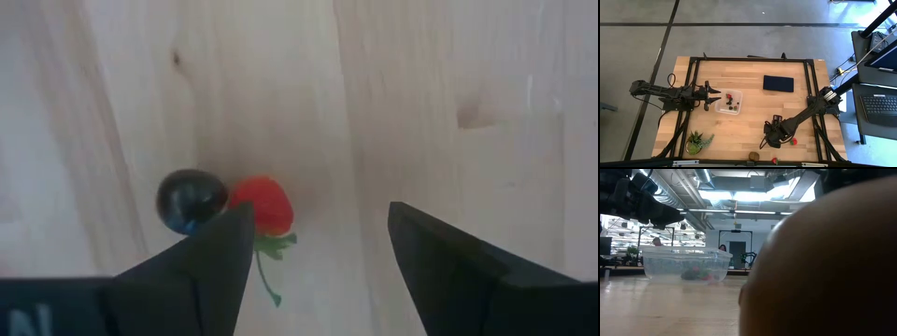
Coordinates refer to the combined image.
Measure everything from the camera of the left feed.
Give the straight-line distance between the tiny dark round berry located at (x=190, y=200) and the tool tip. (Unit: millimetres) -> 50 mm.
